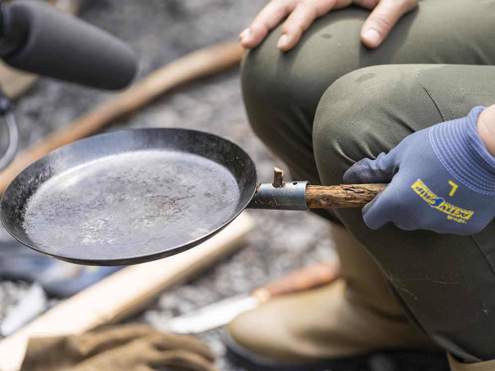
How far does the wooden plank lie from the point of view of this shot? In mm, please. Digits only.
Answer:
1247
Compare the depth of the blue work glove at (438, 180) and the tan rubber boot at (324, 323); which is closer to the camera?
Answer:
blue work glove
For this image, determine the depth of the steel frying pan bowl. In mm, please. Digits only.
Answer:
909
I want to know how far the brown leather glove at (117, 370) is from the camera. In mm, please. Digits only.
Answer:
1091
